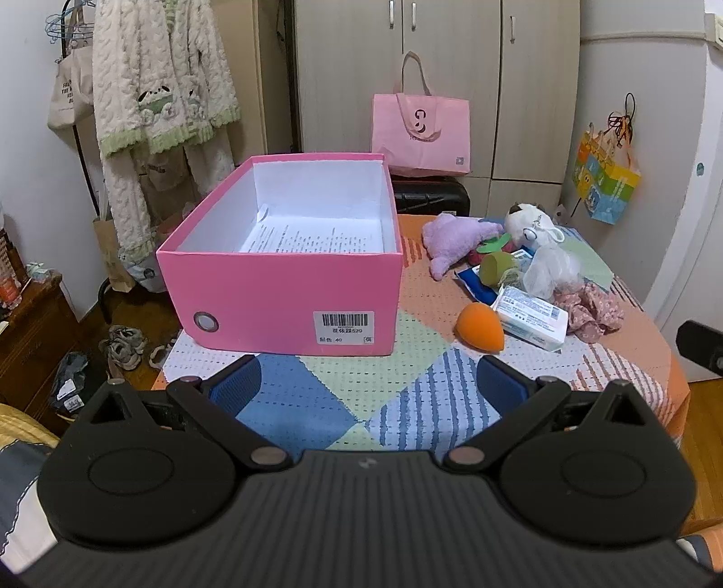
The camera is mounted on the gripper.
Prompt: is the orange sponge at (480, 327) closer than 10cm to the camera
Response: No.

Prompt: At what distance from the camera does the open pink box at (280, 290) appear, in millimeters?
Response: 254mm.

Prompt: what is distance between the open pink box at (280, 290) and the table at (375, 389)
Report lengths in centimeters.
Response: 11.3cm.

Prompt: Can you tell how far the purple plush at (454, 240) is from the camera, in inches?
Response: 15.7in.

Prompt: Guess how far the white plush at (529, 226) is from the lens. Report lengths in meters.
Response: 0.403m.

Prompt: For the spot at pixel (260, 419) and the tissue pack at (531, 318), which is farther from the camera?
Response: The tissue pack at (531, 318).

